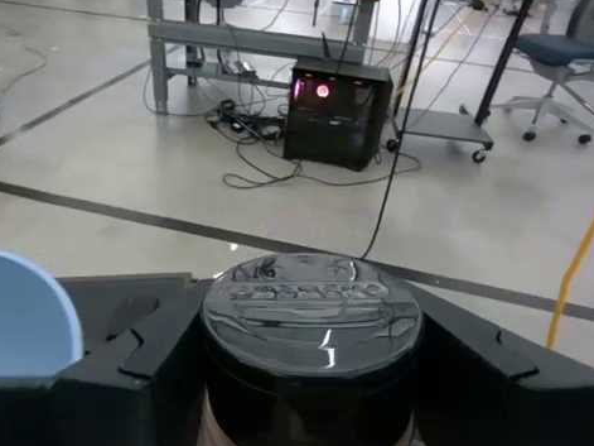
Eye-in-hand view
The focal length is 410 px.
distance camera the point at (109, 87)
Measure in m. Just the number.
2.763
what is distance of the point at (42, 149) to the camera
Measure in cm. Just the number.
201.4
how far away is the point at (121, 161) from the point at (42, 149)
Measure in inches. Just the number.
17.4
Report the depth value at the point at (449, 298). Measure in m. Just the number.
1.533
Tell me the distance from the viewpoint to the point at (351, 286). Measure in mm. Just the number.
92
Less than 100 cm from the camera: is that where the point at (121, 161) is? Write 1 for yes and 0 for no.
0
